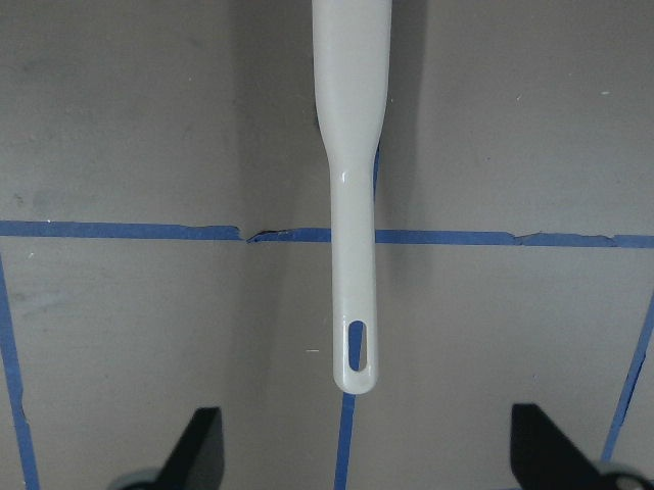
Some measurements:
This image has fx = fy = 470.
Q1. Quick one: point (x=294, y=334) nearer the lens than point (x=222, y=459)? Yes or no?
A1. No.

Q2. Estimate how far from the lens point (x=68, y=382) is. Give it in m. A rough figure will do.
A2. 0.33 m.

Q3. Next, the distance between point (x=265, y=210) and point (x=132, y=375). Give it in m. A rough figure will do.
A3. 0.15 m.

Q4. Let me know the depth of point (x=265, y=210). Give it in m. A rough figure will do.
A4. 0.31 m.

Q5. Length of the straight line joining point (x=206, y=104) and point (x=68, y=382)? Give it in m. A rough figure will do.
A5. 0.22 m.

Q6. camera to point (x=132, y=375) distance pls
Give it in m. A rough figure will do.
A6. 0.33 m.

